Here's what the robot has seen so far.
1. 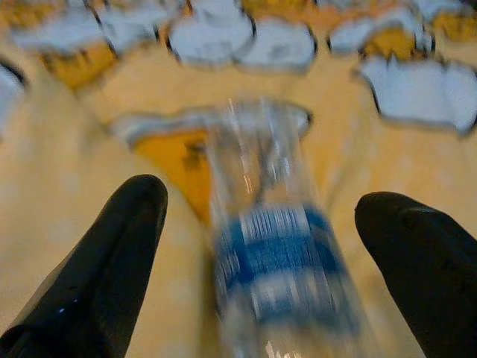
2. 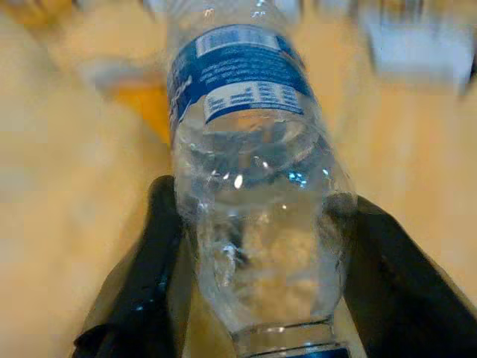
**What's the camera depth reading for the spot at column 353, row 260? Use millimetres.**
80mm

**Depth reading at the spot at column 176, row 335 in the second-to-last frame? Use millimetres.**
122mm

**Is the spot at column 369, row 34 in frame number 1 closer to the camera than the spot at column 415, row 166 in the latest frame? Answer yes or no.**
no

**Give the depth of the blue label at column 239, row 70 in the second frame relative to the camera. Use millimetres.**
94mm

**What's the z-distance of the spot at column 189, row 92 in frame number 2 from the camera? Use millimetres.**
98mm

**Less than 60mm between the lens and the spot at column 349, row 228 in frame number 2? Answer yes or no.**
no

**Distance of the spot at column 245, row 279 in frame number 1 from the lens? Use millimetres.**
118mm

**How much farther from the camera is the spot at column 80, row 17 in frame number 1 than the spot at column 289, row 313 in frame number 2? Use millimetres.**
325mm

